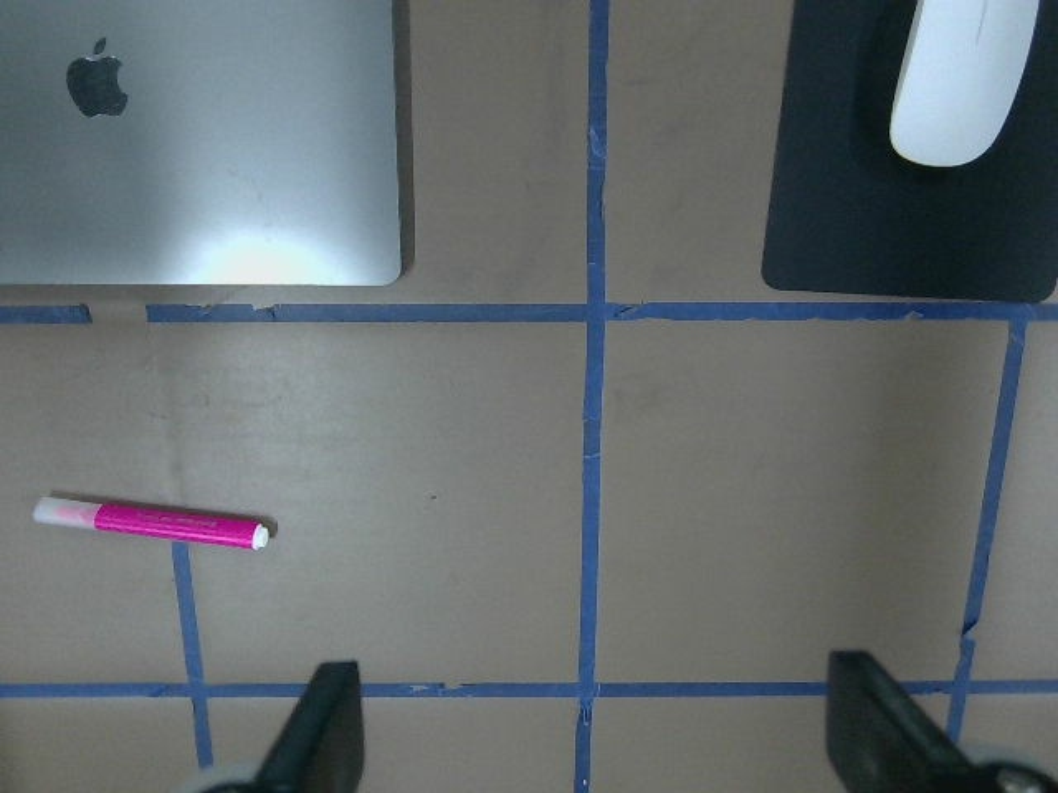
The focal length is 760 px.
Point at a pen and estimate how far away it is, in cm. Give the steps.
Location: (151, 521)
Endpoints: (35, 507), (272, 535)
Apparent size = √((272 - 35)² + (535 - 507)²) = 239 px
Physical size ≈ 13.9 cm
Depth = focal length × physical size / apparent size = 760 × 13.9 / 239 = 44.2 cm
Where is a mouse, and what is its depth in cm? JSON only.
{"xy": [966, 85], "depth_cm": 38.6}
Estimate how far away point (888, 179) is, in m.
0.41
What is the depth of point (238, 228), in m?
0.41
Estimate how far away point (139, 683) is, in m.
0.48
